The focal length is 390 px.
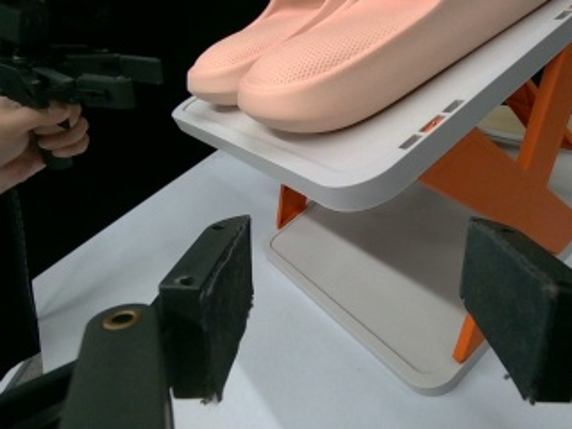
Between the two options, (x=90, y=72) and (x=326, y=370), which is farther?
(x=90, y=72)

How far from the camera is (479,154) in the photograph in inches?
6.58

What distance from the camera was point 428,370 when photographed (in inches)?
9.58

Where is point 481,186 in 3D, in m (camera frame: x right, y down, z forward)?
(0.093, -0.013, 0.177)

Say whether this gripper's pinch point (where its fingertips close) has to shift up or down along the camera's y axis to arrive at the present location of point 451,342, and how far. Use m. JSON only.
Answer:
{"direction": "down", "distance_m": 0.077}

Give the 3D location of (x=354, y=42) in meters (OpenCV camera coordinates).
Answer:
(0.032, -0.079, 0.176)

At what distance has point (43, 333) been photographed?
19.47 inches

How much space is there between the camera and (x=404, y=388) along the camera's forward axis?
252 millimetres

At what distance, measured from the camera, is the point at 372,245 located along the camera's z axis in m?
0.349

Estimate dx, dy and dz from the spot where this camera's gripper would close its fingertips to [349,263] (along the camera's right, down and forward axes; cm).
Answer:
(3.9, 3.6, 23.5)

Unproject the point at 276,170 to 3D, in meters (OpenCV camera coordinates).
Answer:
(-0.004, -0.021, 0.183)

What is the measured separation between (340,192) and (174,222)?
0.454 m

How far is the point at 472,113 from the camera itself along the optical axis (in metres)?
0.153

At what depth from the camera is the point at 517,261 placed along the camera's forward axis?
74mm

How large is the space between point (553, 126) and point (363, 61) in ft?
0.366

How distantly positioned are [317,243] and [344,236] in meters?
0.028

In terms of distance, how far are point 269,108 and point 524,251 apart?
0.426 feet

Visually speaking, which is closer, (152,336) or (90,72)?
(152,336)

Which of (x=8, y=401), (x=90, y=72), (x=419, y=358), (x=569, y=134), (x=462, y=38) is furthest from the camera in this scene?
(x=90, y=72)

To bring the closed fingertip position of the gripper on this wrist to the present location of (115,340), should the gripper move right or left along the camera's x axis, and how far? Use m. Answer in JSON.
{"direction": "left", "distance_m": 0.046}

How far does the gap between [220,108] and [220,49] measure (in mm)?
43

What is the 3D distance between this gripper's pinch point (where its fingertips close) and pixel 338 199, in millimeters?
39

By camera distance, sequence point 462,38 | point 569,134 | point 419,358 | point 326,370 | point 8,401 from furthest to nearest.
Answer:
point 569,134 > point 326,370 > point 419,358 > point 462,38 > point 8,401

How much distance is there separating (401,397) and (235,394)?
132mm

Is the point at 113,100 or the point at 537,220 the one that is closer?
the point at 537,220

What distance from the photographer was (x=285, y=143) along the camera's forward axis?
19.6 cm

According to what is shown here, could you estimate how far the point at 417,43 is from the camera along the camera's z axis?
0.170 metres
